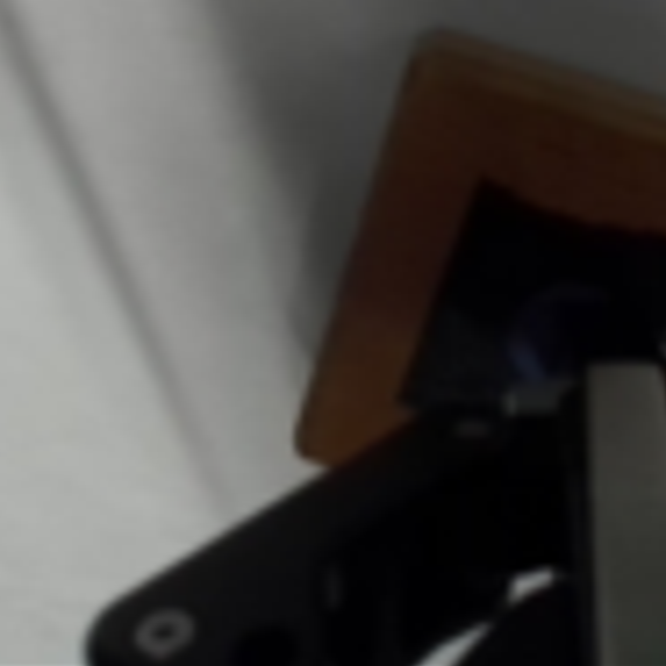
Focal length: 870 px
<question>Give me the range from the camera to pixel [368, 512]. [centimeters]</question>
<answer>Around 10.0 cm.</answer>
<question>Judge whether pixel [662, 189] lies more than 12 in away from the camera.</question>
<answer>No.</answer>
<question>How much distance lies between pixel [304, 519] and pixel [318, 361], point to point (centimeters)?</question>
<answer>roughly 7.7 cm</answer>
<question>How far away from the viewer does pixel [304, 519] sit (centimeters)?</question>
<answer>About 10.0 cm from the camera.</answer>
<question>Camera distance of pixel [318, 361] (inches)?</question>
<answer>Maybe 6.9 in.</answer>
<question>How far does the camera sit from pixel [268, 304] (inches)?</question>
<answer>Roughly 8.3 in.</answer>
